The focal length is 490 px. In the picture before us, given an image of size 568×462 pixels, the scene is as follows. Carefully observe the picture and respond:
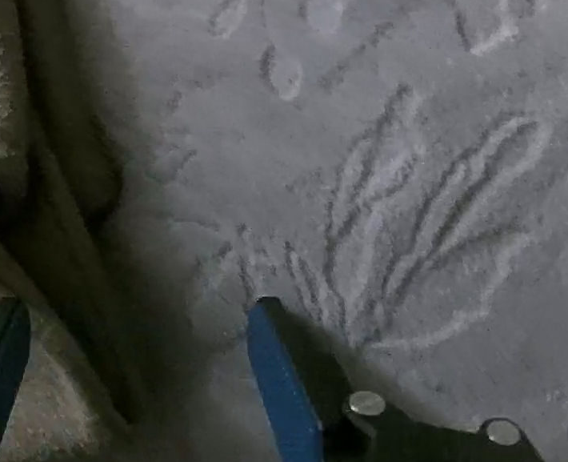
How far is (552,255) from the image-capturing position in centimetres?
11.5

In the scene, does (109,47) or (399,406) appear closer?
(399,406)

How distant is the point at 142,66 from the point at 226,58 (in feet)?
0.103

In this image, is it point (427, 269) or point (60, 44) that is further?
point (60, 44)

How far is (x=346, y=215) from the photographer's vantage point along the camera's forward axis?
5.20 inches

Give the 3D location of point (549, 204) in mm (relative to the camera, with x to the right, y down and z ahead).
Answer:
(70, -5, 116)

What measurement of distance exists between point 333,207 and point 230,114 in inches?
1.62

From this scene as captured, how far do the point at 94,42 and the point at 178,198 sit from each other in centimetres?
6.7

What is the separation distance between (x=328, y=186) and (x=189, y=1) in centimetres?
7.5

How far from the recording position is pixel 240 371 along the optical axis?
0.141 metres

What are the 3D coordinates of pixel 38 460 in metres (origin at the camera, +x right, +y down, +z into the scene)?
(-0.076, 0.080, 0.139)

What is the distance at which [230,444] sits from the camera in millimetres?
141

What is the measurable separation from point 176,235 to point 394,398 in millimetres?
81

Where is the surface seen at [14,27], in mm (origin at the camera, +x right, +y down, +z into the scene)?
(-93, -73, 146)

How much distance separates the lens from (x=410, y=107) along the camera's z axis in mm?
127

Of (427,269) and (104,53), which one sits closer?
(427,269)

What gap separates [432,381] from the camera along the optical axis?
123 millimetres

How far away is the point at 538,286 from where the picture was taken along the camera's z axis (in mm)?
116

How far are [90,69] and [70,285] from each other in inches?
3.03

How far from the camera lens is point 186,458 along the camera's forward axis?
14.5cm

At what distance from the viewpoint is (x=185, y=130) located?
0.485 feet
